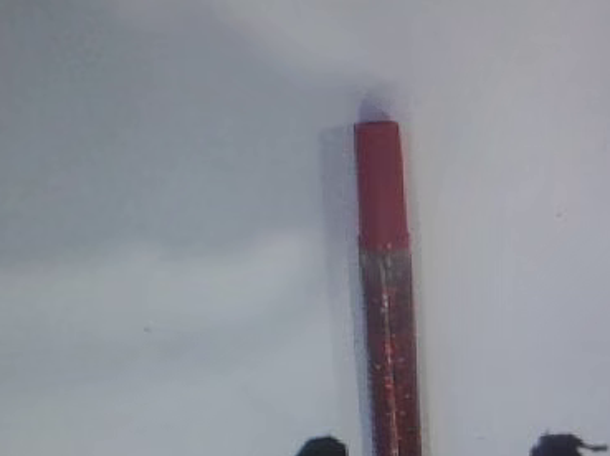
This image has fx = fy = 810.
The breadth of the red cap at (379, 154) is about 1.1 cm.
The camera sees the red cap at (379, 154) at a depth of 21.1 cm.
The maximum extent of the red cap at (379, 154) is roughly 3.3 cm.
